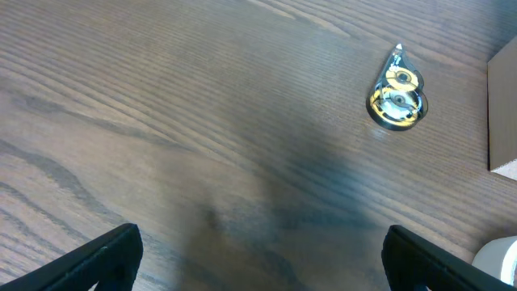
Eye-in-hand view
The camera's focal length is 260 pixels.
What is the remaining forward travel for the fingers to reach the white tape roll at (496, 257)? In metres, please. 0.040
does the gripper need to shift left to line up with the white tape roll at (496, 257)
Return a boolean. False
